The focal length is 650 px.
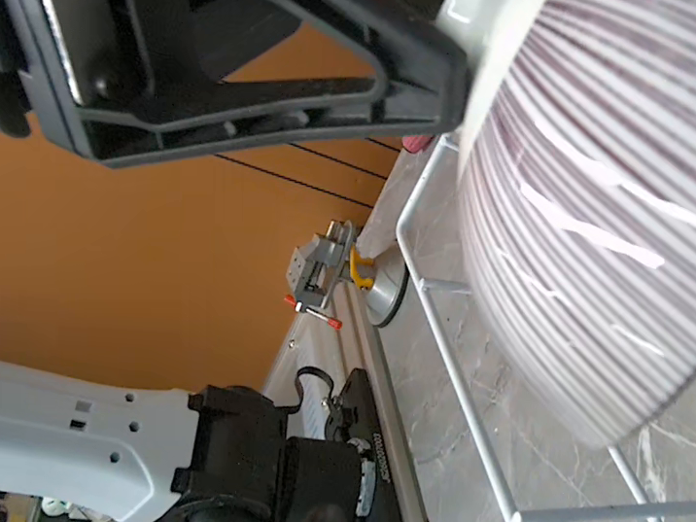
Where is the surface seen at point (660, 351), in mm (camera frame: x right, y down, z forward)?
(38, 11, 75)

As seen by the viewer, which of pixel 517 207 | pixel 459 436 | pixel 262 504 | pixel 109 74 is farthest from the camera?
pixel 262 504

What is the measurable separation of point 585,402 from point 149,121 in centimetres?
9.4

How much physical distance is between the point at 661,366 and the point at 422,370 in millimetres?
444

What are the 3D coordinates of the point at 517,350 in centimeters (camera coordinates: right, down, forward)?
(2.6, 1.3, 9.9)

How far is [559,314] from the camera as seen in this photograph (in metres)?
0.086

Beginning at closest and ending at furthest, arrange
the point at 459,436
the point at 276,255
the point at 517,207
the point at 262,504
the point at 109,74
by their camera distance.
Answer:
the point at 517,207 < the point at 109,74 < the point at 459,436 < the point at 262,504 < the point at 276,255

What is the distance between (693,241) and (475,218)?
38mm

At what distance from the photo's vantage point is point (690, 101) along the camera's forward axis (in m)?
0.066

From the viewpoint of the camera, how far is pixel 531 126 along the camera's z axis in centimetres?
8.4

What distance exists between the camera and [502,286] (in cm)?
9.6

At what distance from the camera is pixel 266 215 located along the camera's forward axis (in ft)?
2.525

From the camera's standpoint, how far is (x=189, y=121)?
0.135 m

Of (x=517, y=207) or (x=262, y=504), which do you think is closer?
(x=517, y=207)

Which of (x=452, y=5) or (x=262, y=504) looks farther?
(x=262, y=504)

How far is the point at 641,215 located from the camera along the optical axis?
72 millimetres

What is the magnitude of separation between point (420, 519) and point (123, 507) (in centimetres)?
17.9

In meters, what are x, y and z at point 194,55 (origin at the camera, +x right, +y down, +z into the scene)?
(-0.029, -0.040, 0.143)

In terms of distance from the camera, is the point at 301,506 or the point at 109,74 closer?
the point at 109,74

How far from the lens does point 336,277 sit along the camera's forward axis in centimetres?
58.7

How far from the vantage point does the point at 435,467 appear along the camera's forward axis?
18.24 inches

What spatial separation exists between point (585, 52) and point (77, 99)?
98 mm

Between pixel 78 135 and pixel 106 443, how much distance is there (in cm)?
33.8
